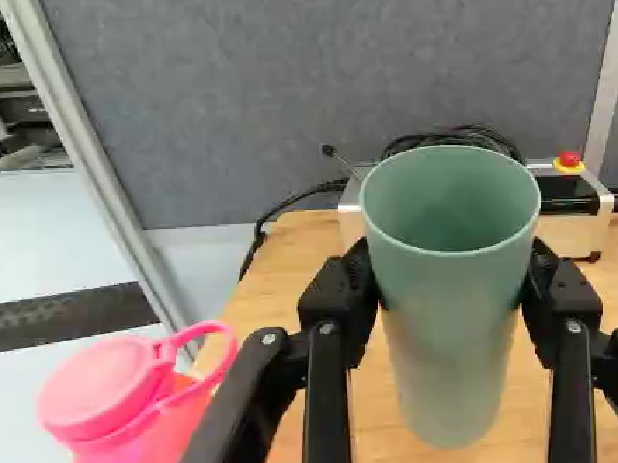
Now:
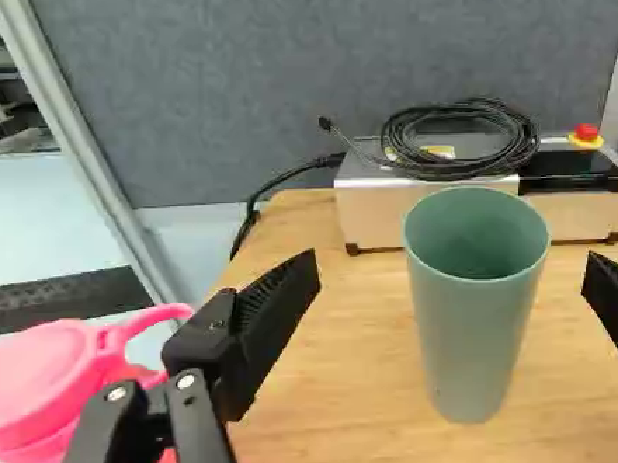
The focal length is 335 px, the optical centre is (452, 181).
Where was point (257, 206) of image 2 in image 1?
[264, 228]
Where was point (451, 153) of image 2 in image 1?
hidden
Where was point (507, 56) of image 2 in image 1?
[496, 88]
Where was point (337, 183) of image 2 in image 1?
[341, 207]
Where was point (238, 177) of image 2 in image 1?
[245, 200]
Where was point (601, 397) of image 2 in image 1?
hidden
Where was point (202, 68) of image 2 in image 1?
[215, 100]
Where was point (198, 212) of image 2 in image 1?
[206, 232]
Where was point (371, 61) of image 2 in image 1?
[371, 93]
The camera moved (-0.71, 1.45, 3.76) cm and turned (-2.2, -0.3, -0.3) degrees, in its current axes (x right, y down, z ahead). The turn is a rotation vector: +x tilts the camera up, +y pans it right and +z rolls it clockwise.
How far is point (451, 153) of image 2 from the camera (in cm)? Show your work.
Match in image 1: hidden, so can't triangulate
Depth by eye ≈ 40.7 cm
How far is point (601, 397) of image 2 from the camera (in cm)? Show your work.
Match in image 1: hidden, so can't triangulate
Depth by eye ≈ 26.6 cm
